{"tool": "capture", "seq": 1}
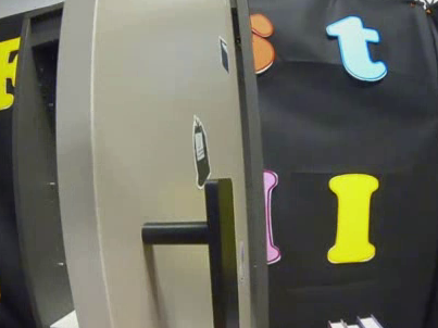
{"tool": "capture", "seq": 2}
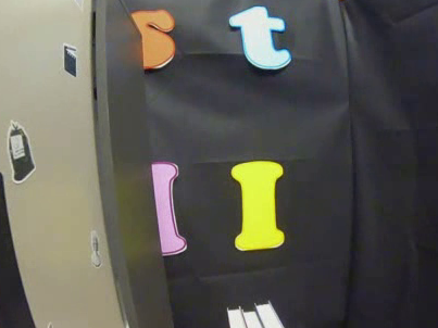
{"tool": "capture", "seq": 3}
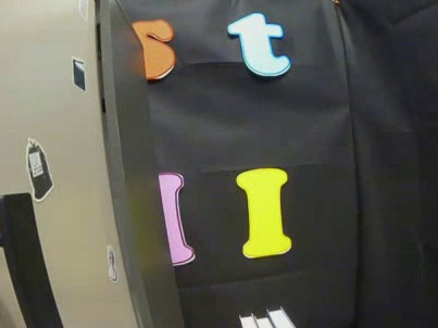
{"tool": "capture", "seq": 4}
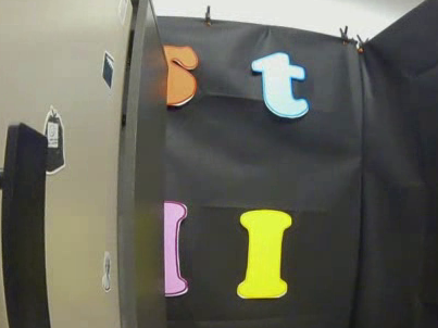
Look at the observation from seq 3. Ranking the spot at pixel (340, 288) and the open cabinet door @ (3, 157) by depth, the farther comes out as the spot at pixel (340, 288).
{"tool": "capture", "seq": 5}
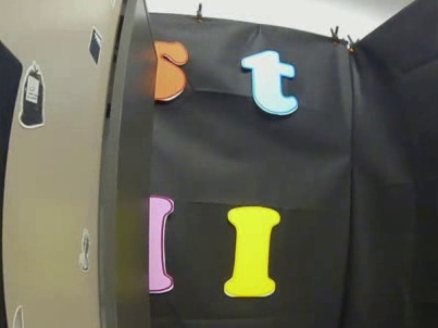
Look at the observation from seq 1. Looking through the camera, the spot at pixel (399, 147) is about 41.6 inches away.
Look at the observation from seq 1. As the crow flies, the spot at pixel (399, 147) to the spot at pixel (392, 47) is 16.4 inches.
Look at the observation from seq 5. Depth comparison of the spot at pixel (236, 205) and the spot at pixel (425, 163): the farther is the spot at pixel (236, 205).
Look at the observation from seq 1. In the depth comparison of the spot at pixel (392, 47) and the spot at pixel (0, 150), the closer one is the spot at pixel (0, 150).
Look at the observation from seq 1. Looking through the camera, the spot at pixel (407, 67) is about 42.5 inches away.
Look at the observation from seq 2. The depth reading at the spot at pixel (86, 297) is 13.4 inches.
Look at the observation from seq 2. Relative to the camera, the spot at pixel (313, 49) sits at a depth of 46.1 inches.
